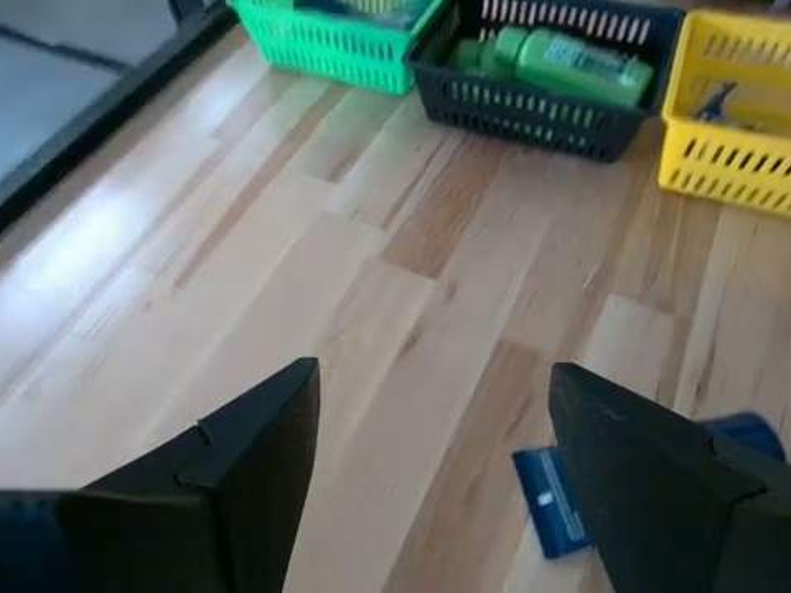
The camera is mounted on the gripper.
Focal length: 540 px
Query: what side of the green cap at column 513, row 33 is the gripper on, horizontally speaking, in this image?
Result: left
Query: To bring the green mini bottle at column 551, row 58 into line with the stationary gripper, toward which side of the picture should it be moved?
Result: left
